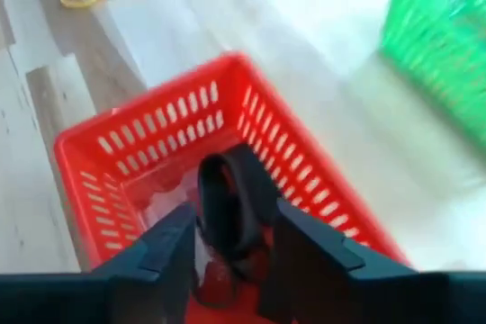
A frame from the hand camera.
hey, in this photo is the green basket at x=436, y=37 on the left or right side of the red basket at x=130, y=153? Answer: right
Regarding the picture, is the red basket at x=130, y=153 down or up from the green basket at x=436, y=37? Answer: down
Determine whether a 3.4 cm forward translation of the gripper leaves the fingertips short of the point level with the red basket at x=130, y=153. (yes/no) Answer: yes
